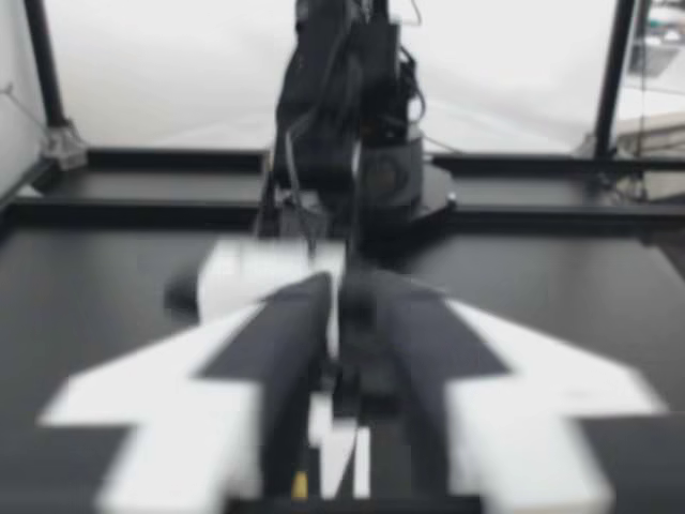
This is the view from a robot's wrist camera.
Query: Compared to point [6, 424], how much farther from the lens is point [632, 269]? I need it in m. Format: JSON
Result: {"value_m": 0.194}
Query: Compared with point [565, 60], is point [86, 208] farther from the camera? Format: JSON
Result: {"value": false}
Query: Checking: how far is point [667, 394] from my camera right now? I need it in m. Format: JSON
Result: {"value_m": 0.515}
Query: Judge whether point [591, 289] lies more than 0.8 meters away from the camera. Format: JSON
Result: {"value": false}
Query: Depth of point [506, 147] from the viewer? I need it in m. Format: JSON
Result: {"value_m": 0.979}
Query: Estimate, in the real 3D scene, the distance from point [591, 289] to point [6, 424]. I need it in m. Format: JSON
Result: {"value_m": 0.500}
